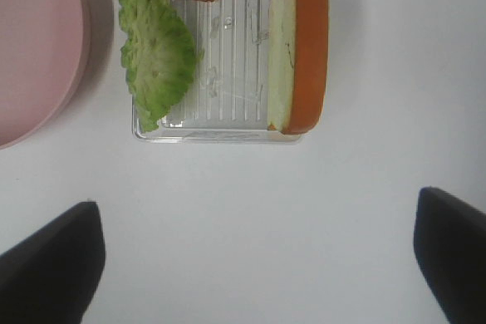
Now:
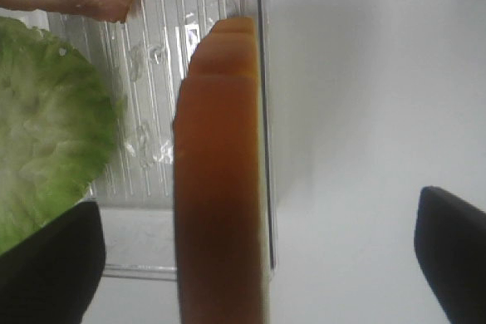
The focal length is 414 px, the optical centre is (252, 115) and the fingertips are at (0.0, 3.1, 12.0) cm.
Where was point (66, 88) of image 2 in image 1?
[169, 39]
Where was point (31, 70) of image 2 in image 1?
[156, 21]
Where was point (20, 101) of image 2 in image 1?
[149, 36]
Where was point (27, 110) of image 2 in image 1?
[150, 44]
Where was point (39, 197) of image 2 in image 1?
[147, 100]
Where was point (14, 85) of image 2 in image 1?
[148, 24]
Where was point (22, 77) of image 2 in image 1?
[151, 23]
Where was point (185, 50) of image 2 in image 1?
[246, 21]
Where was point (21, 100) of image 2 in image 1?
[149, 35]
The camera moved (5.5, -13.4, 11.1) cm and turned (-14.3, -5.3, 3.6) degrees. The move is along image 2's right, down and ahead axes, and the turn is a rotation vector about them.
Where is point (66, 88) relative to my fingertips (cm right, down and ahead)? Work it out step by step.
In image 1: (169, 39)
Lens distortion: small
Without the rotation = (169, 39) rotated by (14.3, 5.3, -3.6) degrees = (195, -69)
Parallax in y = -69 − 88 = -157 px
Pixels from centre = -69 − 115 = -184 px
Depth = (focal length × move down − pixels from centre × move ahead) ÷ parallax = (414 × (-13.4) − (-184) × 11.1) ÷ (-157) = (-5547.6 − (-2042.4)) ÷ (-157) = -3505.2 ÷ (-157) = 22.3 cm
Right of the camera = (x − centre x) × depth ÷ focal length = (66 − 252) × 22.3 ÷ 414 = -10.0 cm
Down from the camera = (y − centre y) × depth ÷ focal length = (88 − 115) × 22.3 ÷ 414 = -1.5 cm
Offset = (right, down, depth) − fingertips = (-10.0, -1.5, 22.3) − (0.0, 3.1, 12.0) = (-10.0, -4.6, 10.3) cm
Between the fingers? no
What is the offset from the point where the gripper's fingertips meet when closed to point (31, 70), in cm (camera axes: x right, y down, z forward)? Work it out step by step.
In image 1: (156, 21)
Lens distortion: small
Without the rotation = (156, 21) rotated by (14.3, 5.3, -3.6) degrees = (179, -88)
Parallax in y = -88 − 70 = -158 px
Pixels from centre = -88 − 115 = -203 px
Depth = (focal length × move down − pixels from centre × move ahead) ÷ parallax = (414 × (-13.4) − (-203) × 11.1) ÷ (-158) = (-5547.6 − (-2253.3)) ÷ (-158) = -3294.3 ÷ (-158) = 20.9 cm
Right of the camera ≈ -11.0 cm
Down from the camera ≈ -2.3 cm
Offset = (right, down, depth) − fingertips = (-11.0, -2.3, 20.9) − (0.0, 3.1, 12.0) = (-11.0, -5.4, 8.9) cm
Between the fingers? no
